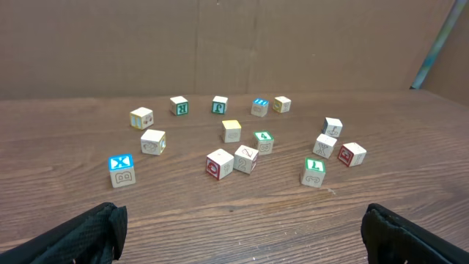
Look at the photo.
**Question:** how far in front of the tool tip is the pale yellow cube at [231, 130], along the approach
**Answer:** ~32.1cm

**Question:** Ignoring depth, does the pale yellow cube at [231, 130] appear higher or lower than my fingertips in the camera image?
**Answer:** higher

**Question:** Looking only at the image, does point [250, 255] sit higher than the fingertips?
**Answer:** no

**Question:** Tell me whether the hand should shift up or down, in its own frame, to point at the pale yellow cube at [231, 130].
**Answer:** down

